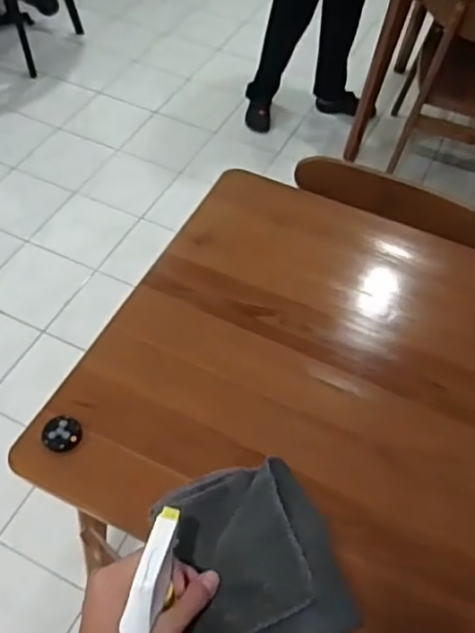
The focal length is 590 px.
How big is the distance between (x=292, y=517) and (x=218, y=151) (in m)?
2.037

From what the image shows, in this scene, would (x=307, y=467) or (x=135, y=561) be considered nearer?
(x=135, y=561)

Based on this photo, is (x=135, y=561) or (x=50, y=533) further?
(x=50, y=533)

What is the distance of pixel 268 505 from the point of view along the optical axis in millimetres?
534

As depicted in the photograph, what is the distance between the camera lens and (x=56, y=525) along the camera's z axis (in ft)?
5.077

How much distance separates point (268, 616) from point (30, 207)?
203.5 centimetres

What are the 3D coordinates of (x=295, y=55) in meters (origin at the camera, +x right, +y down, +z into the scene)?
(0.225, -1.013, 2.310)

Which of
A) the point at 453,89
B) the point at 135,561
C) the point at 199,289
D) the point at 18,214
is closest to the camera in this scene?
the point at 135,561

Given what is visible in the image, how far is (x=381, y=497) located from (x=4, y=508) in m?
1.168

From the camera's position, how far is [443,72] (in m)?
1.862

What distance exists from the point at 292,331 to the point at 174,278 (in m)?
0.240

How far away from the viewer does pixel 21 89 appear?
8.688ft

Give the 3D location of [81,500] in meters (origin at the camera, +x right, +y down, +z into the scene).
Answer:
(-0.236, 0.277, 0.879)

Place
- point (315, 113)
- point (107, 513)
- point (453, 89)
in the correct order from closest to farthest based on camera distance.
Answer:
point (107, 513)
point (453, 89)
point (315, 113)

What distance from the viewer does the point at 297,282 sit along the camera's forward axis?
41.96 inches

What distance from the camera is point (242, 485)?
0.560m

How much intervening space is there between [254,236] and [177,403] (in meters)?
0.352

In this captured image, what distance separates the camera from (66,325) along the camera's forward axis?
1.839 metres

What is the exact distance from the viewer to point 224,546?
508 millimetres

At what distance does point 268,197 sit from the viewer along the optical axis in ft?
3.853

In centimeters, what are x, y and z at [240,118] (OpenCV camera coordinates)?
(1.3, -80.5, 241.3)

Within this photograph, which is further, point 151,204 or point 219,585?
point 151,204

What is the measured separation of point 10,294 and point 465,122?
6.349ft
